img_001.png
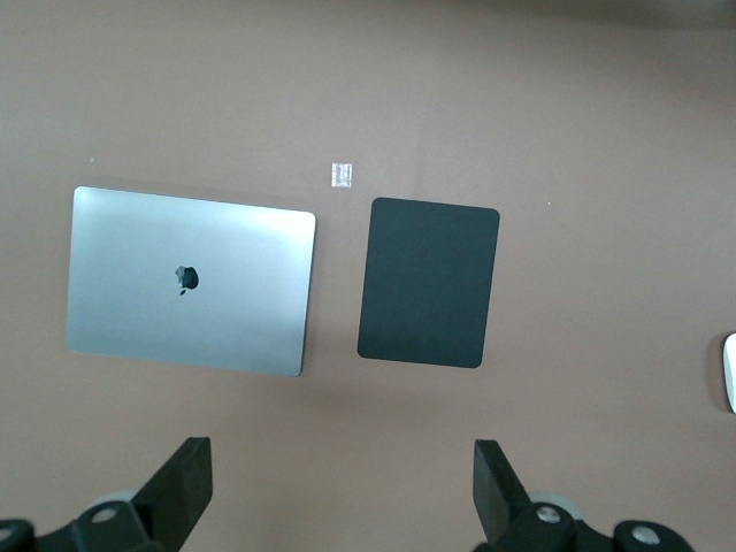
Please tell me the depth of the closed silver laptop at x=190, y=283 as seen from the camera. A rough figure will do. 57 cm.
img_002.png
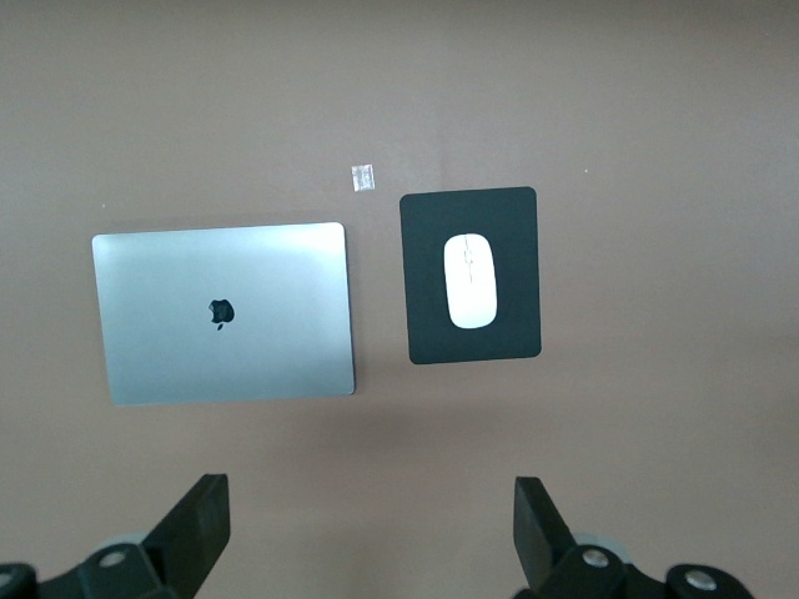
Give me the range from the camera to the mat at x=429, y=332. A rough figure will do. 60 cm.
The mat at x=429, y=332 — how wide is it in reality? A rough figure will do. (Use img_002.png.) 16 cm.
